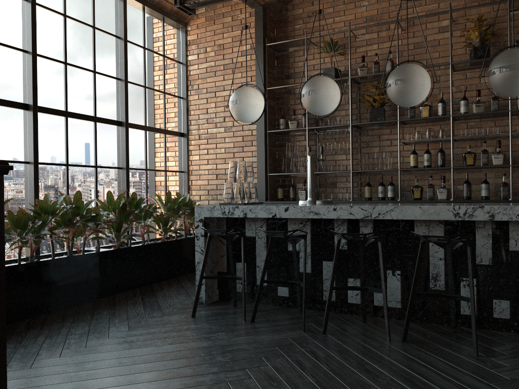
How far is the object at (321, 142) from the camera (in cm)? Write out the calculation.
Edges: (320, 132), (319, 152)
True size ~ 26.2 cm
Apparent size = sqrt((320 - 319)**2 + (152 - 132)**2) = 20 px
Focal length ~ 450 px
Distance = focal length * true size / apparent size = 450 * 26.2 / 20 = 589.5 cm
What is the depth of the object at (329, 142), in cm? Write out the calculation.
Edges: (329, 131), (330, 151)
True size ~ 25.3 cm
Apparent size = sqrt((330 - 329)**2 + (151 - 131)**2) = 20 px
Distance = focal length * true size / apparent size = 450 * 25.3 / 20 = 569.2 cm
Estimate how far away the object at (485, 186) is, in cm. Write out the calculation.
Edges: (485, 172), (486, 199)
True size ~ 29.9 cm
Apparent size = sqrt((486 - 485)**2 + (199 - 172)**2) = 27 px
Distance = focal length * true size / apparent size = 450 * 29.9 / 27 = 498.3 cm
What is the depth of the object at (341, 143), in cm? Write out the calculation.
Edges: (341, 134), (341, 149)
True size ~ 19.0 cm
Apparent size = 149 - 134 = 15 px
Distance = focal length * true size / apparent size = 450 * 19.0 / 15 = 570.0 cm
